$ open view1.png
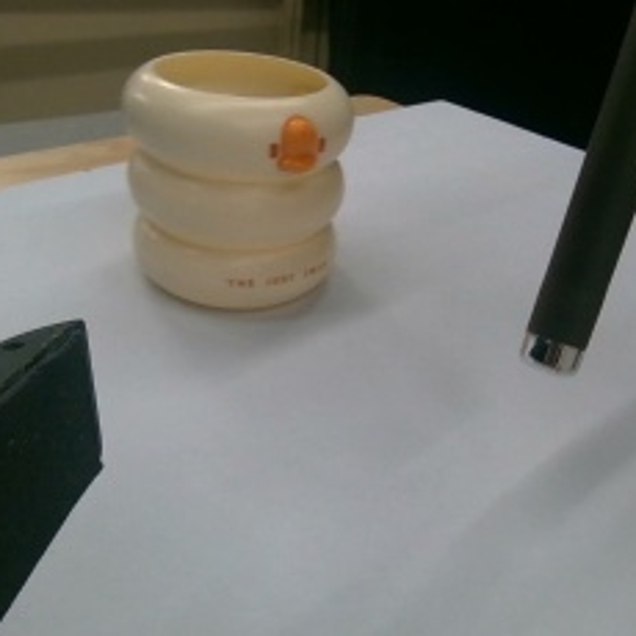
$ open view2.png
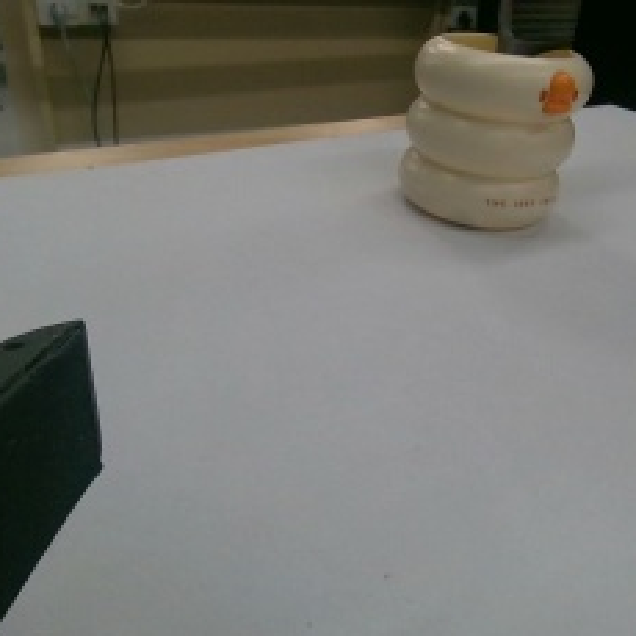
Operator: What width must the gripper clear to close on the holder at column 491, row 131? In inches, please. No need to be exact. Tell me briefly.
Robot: Maybe 4in.
